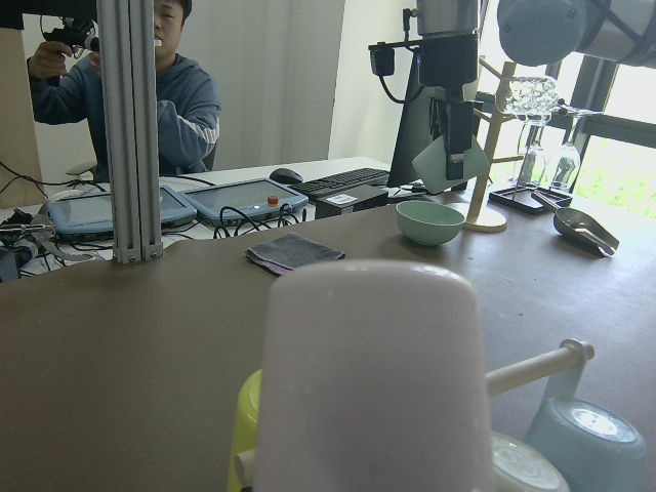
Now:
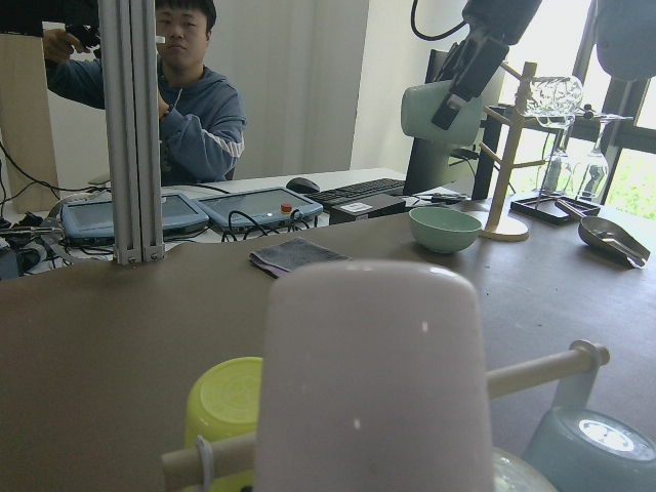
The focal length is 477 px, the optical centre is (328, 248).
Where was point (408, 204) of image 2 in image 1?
[390, 194]
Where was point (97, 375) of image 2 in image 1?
[115, 374]
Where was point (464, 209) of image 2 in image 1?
[446, 201]
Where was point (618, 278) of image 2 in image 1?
[590, 266]
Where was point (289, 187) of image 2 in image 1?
[272, 177]
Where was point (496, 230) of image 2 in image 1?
[477, 221]
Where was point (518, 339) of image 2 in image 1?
[502, 328]
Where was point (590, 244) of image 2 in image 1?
[564, 234]
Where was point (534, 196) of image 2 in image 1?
[510, 186]
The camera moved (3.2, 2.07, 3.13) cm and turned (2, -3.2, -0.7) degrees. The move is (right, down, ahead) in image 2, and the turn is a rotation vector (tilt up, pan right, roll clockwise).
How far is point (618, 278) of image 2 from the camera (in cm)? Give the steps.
Same point in image 1: (590, 266)
Lens distortion: small
Corrected for the turn = (590, 266) rotated by (-2, 3.2, 0.7) degrees = (626, 287)
Parallax in y = 287 - 278 = 9 px, too small to triangulate
Depth ~ 83.4 cm
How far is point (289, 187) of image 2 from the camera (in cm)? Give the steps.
Same point in image 1: (272, 177)
Lens distortion: small
Corrected for the turn = (272, 177) rotated by (-2, 3.2, 0.7) degrees = (300, 194)
Parallax in x = 300 - 289 = 11 px
Pixels from centre = 300 - 328 = -28 px
Depth = (focal length * move right - pixels from centre * move ahead) / parallax = (477 * 3.2 - (-28) * 3.13) / 11 = (1526.4 - (-87.64)) / 11 = 1614.04 / 11 = 146.7 cm
